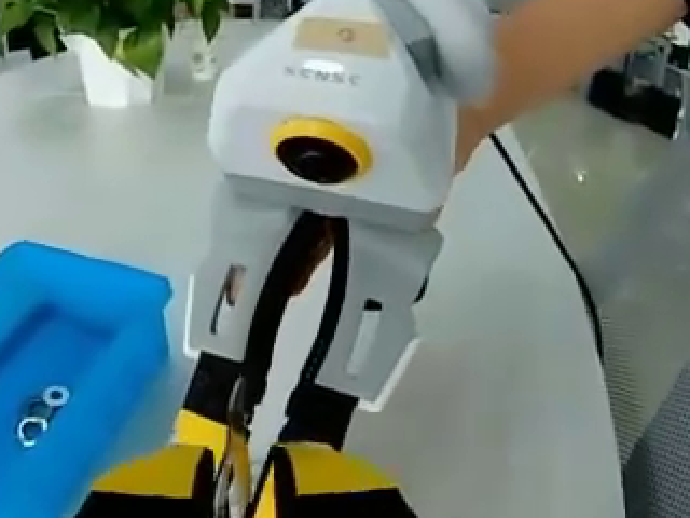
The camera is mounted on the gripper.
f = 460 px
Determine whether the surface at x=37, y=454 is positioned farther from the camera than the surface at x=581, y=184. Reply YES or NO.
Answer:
NO
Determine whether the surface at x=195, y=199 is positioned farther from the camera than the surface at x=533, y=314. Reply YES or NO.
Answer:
YES
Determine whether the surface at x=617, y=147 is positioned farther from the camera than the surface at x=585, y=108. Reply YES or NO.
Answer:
NO
